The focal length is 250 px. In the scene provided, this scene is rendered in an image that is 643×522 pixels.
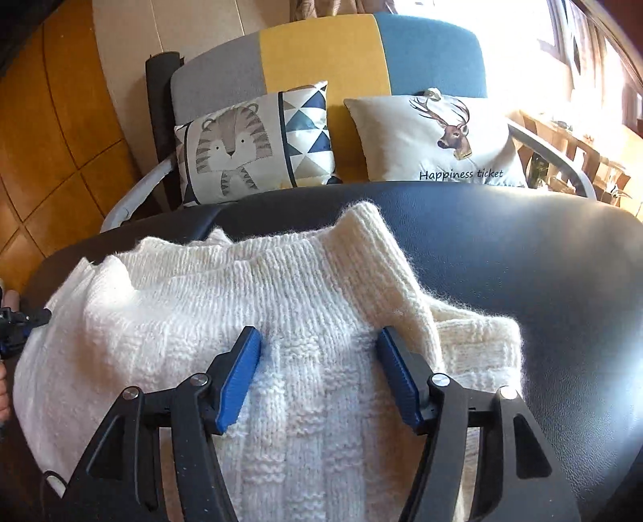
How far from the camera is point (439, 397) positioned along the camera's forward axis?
0.067 meters

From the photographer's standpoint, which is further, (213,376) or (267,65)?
(267,65)

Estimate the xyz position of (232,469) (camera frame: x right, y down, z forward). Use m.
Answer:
(-0.036, 0.086, 0.075)

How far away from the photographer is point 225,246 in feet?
0.609

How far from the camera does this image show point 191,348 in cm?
11.9

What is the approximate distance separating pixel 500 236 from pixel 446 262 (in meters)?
0.076

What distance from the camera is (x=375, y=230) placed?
14.9 cm

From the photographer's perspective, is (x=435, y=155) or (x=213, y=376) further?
(x=435, y=155)

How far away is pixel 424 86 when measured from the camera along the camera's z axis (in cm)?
56.0

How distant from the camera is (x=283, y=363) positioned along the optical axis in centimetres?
11.1

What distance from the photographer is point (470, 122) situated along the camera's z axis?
491 millimetres

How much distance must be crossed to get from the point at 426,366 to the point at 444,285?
99mm

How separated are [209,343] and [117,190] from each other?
4.369 ft

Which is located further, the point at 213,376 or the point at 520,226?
the point at 520,226

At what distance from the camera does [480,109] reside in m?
0.495

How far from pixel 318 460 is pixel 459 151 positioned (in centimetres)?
67.8

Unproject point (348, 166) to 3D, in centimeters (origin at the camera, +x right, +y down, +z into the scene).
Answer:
(9.3, -29.9, 68.0)

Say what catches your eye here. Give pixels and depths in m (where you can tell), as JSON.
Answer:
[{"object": "deer cushion", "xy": [438, 137], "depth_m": 0.507}, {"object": "tiger cushion", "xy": [249, 145], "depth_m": 0.608}, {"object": "cream knitted sweater", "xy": [281, 321], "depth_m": 0.129}, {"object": "sofa", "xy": [322, 52]}]
